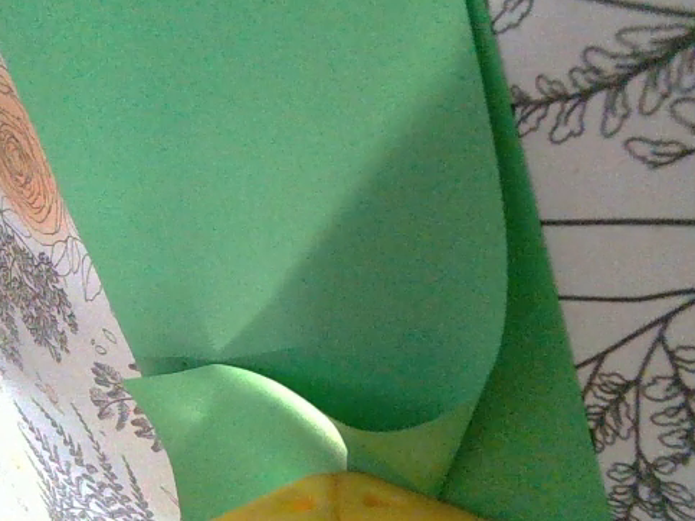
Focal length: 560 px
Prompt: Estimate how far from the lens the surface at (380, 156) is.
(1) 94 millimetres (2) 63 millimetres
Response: (2)

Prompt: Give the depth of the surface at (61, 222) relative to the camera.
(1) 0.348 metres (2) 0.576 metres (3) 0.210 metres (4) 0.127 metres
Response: (4)

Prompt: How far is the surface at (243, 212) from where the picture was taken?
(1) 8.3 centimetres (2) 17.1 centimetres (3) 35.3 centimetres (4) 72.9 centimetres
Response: (1)

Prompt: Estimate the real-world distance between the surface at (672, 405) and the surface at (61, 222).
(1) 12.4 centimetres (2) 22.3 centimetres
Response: (1)

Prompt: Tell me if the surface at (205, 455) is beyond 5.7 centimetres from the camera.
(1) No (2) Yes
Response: (2)

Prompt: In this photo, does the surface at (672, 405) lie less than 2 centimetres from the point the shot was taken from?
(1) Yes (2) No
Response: (2)

